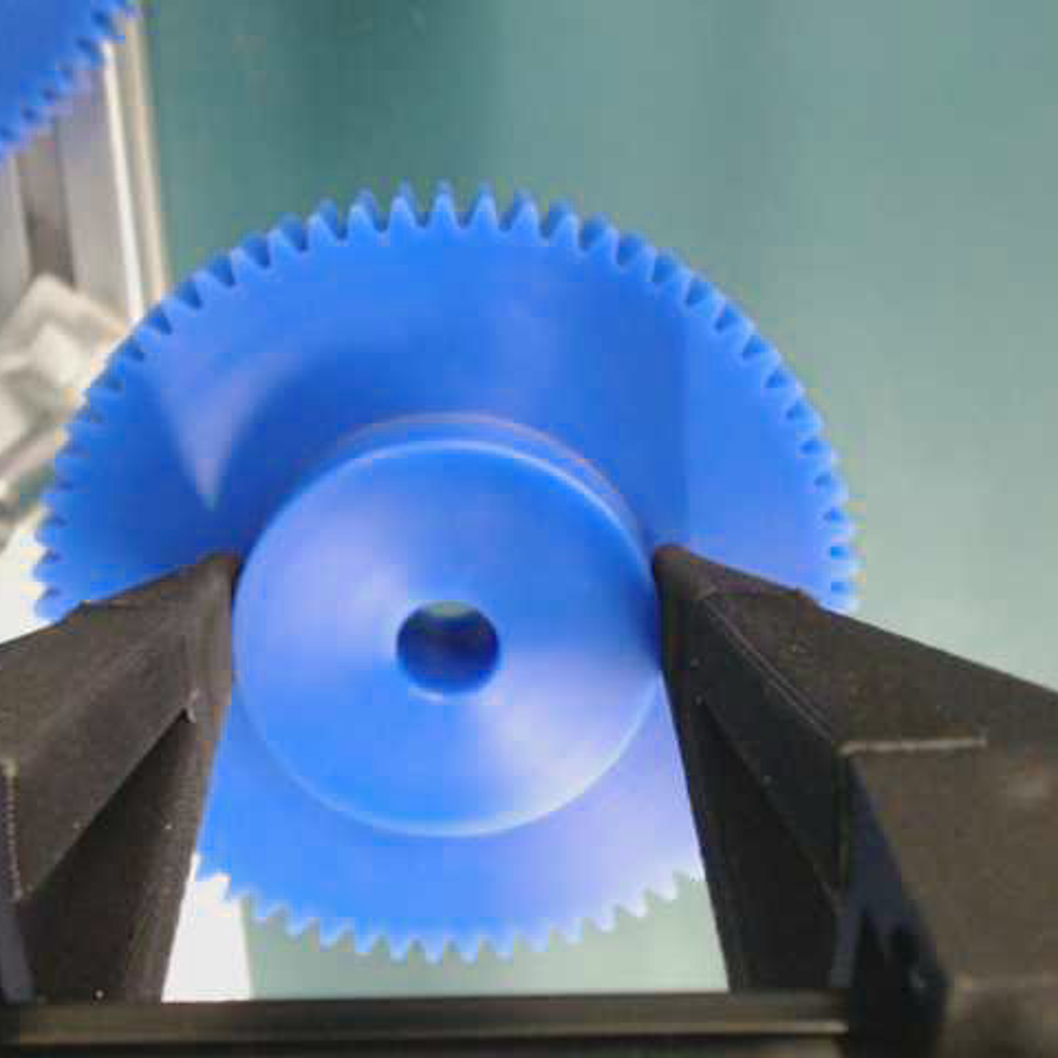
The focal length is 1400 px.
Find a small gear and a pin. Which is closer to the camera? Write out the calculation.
Small gear: at (448, 640), depth ≈ 17.2 cm
Pin: at (5, 492), depth ≈ 27.1 cm
Compare the depths: 17.2 < 27.1
Closer: small gear
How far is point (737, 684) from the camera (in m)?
0.13
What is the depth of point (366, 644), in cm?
16.2
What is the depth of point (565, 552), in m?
0.16
